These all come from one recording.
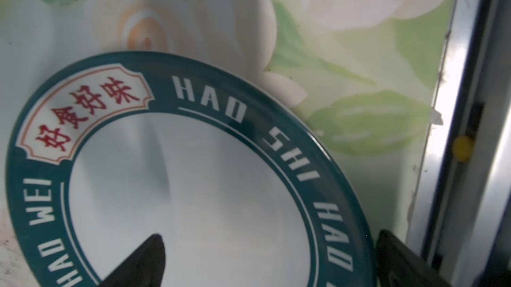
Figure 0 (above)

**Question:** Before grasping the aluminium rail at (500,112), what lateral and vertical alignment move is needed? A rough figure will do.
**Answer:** 9 cm right and 5 cm up

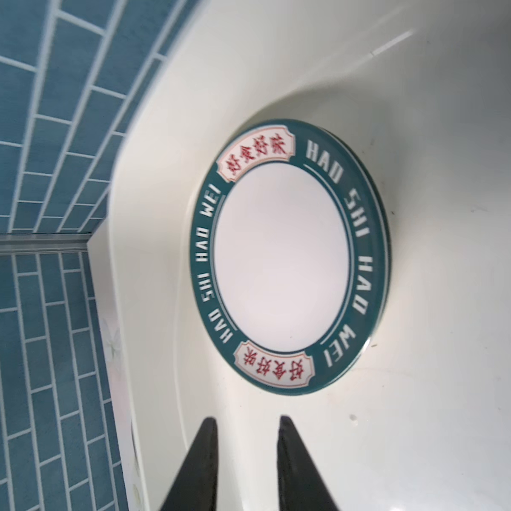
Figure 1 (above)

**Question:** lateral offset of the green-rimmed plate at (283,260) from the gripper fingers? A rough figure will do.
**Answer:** 3 cm right

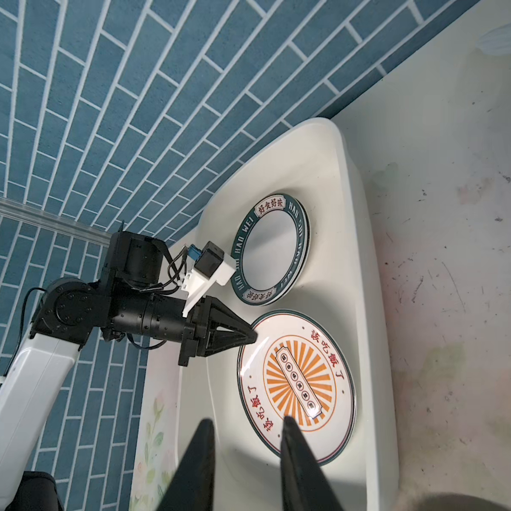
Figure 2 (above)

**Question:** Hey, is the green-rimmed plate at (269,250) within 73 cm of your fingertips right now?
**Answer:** yes

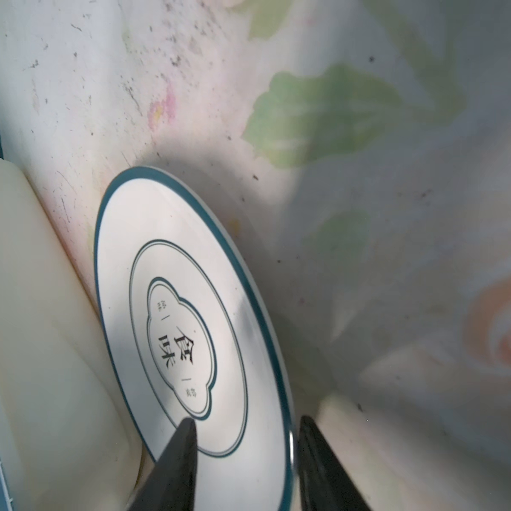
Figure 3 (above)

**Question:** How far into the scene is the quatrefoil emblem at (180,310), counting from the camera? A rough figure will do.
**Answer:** 15 cm

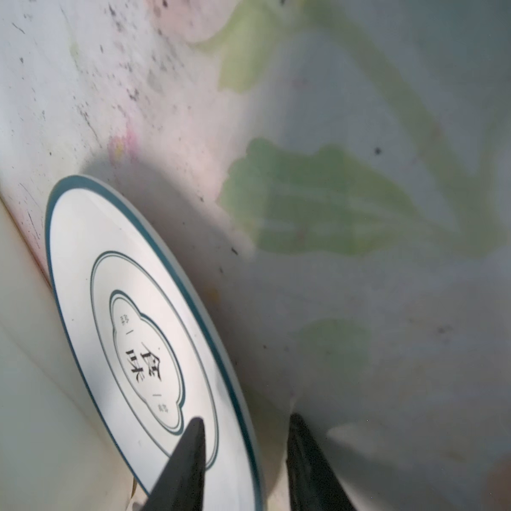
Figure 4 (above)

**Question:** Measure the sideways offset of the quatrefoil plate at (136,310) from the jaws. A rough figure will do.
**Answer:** 5 cm left

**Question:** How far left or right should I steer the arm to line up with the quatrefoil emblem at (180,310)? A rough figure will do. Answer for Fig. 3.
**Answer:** 3 cm left

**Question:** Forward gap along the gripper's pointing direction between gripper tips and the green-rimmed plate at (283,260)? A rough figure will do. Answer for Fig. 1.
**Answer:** 13 cm

